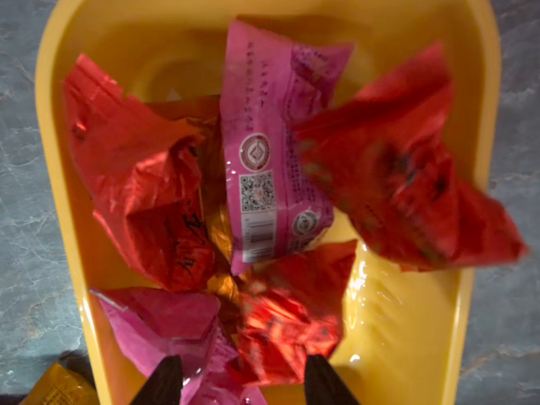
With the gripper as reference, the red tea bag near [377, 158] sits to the right.
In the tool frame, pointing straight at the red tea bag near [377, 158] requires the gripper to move up.
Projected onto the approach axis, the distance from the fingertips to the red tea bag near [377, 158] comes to 0.027 meters.
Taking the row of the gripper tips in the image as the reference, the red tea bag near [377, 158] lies above it.
